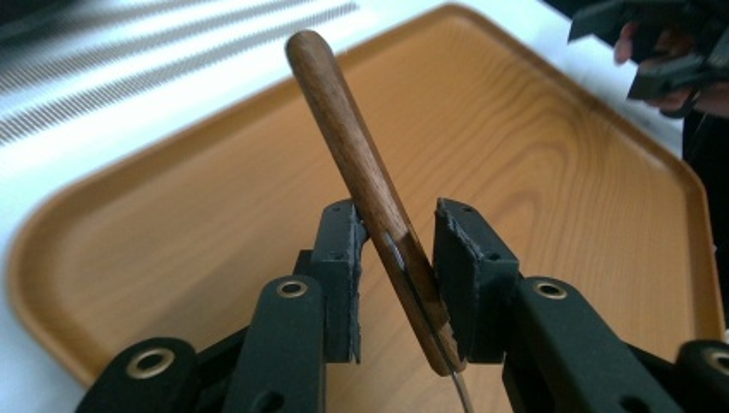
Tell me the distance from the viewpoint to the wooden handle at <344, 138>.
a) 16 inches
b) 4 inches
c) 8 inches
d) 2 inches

b

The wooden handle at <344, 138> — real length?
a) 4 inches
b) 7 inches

a

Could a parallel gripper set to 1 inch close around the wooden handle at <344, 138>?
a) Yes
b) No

a

